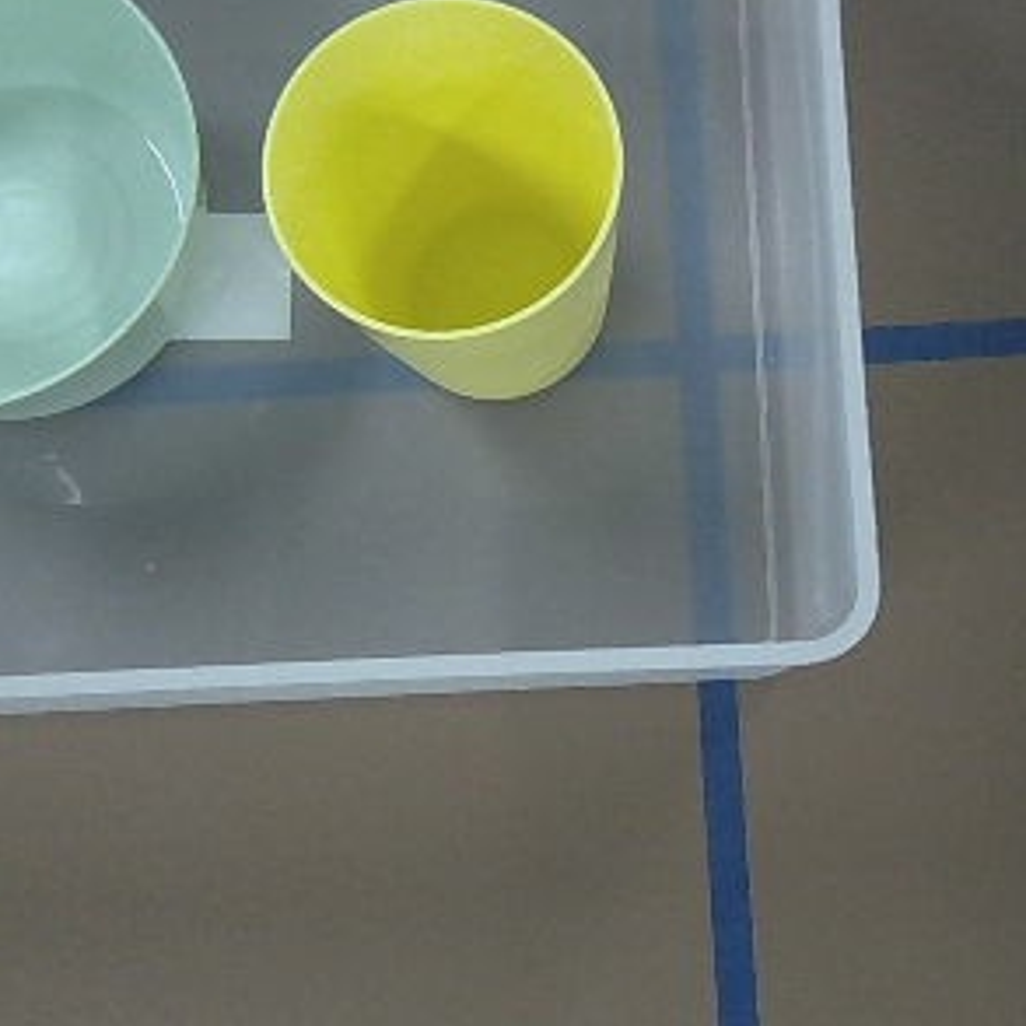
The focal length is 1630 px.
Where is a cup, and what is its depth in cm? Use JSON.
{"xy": [449, 138], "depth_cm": 39.7}
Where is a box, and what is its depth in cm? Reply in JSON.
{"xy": [278, 523], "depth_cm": 42.1}
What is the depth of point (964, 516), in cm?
42.3
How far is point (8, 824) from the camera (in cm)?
41.0
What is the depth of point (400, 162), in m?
0.40
